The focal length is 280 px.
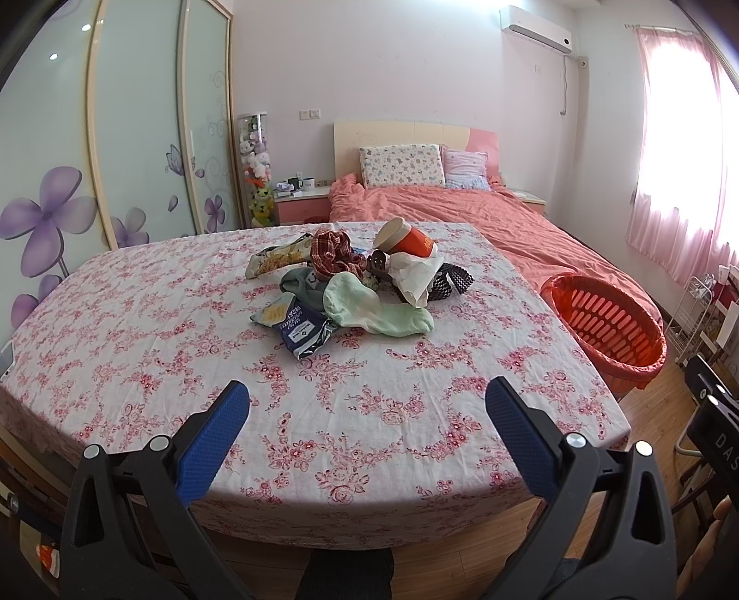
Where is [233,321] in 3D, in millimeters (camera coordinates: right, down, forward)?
(-180, 27, 349)

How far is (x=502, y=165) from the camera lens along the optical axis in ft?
7.959

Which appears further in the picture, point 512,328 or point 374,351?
point 512,328

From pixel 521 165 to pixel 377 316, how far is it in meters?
3.009

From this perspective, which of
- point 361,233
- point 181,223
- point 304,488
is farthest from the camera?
point 181,223

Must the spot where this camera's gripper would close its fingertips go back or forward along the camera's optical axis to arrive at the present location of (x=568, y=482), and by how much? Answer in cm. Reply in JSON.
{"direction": "back", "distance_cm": 8.2}

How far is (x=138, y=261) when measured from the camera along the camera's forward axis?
536mm

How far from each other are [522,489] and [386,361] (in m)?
0.193

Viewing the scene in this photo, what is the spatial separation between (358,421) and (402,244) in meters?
0.269

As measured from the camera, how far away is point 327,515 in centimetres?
17.7

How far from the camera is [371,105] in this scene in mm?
2034

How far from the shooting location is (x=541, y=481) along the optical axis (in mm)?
62

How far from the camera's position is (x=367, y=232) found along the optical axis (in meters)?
0.602

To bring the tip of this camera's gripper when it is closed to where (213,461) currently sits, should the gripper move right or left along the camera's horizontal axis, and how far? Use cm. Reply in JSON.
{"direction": "left", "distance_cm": 5.2}

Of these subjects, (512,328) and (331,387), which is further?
(512,328)

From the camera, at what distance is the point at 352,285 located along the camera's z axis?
33.9 centimetres

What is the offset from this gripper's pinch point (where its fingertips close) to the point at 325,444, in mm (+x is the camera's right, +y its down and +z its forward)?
(-36, 85, 85)

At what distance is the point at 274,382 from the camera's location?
0.269 m

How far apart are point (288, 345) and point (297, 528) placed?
0.190 meters

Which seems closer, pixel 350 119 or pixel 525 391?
pixel 525 391

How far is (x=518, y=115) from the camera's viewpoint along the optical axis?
2127mm

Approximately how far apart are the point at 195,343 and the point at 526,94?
3.294m

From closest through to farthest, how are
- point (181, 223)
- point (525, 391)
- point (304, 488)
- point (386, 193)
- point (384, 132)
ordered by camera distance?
point (304, 488)
point (525, 391)
point (181, 223)
point (386, 193)
point (384, 132)

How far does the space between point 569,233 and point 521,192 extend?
880 millimetres

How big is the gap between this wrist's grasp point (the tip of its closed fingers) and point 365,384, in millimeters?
148

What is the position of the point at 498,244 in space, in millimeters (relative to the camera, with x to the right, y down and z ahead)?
(633, -275, 1264)

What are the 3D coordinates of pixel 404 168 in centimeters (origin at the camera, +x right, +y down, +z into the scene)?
(29.4, -106.8, 209.9)
